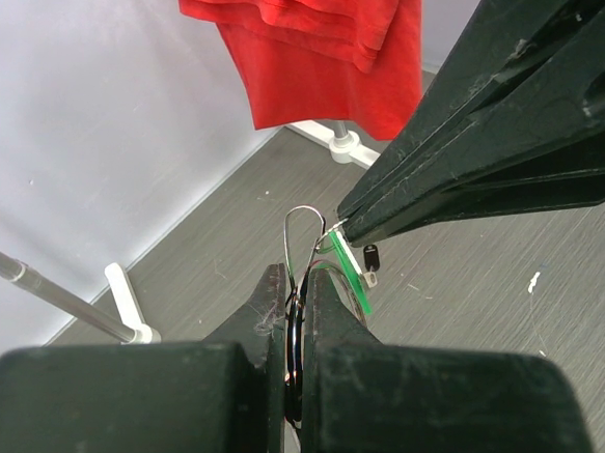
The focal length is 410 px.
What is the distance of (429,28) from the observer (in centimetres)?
79.0

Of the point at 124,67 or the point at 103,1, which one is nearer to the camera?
the point at 103,1

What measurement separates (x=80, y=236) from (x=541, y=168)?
75.4cm

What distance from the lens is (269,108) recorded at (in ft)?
2.148

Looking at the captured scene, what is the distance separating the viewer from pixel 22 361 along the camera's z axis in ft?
0.113

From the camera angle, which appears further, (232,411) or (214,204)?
(214,204)

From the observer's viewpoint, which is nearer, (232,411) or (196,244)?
(232,411)

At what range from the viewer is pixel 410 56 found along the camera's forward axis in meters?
0.491

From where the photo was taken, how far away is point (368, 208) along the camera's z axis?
0.117 m

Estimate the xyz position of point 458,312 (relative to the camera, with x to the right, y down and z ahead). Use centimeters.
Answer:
(20.3, 11.2, 52.9)

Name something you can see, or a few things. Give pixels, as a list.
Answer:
- green tag [350,275]
- keyring [302,220]

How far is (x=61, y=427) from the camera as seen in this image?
31mm

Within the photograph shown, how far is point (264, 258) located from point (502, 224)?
368 mm

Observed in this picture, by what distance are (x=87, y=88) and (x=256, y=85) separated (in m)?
0.253

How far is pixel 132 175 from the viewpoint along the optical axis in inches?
28.19

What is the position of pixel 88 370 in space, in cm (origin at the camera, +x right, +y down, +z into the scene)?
(-1.8, 1.2, 3.4)

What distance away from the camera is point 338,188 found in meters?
0.711

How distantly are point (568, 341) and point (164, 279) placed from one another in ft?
2.024
